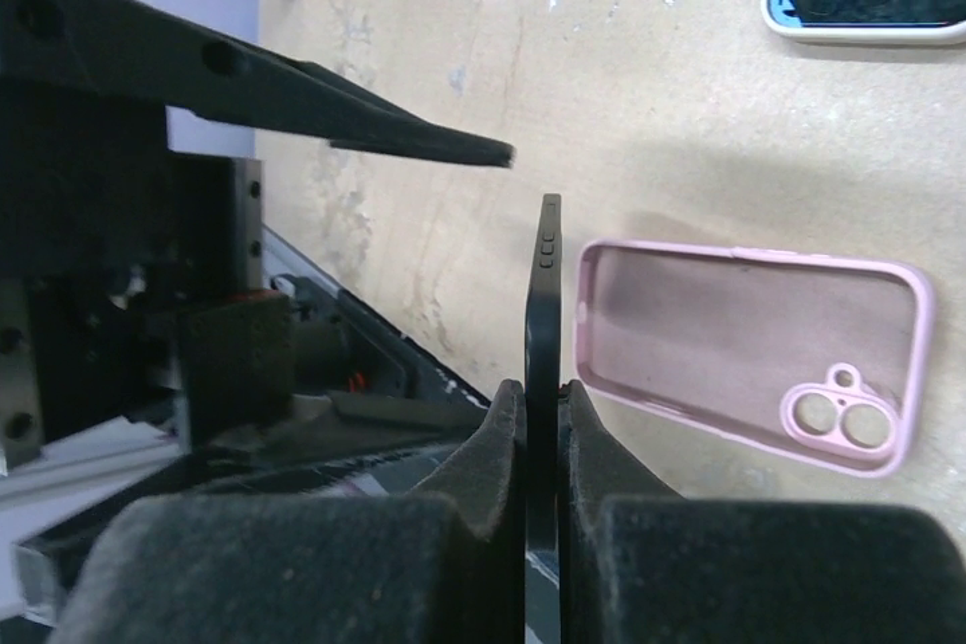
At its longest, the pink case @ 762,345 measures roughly 156mm.
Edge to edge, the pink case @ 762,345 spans 79mm.
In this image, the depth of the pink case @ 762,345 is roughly 233mm.
